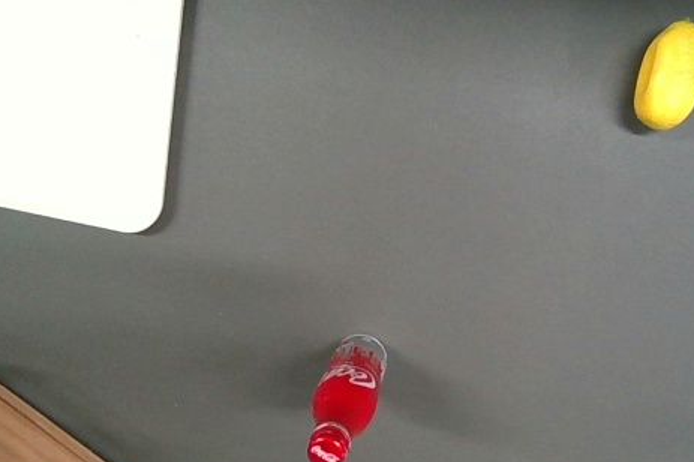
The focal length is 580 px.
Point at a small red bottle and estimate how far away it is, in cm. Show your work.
Location: (347, 395)
Edge pixels: (315, 396), (375, 409)
Size in the image = √((375 − 315)² + (409 − 396)²) = 61 px
True size ≈ 5.0 cm
Depth = focal length × true size ÷ size in the image = 580 × 5.0 ÷ 61 = 47.5 cm
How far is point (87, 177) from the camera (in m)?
0.550
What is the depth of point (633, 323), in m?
0.569
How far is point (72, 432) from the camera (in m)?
0.620
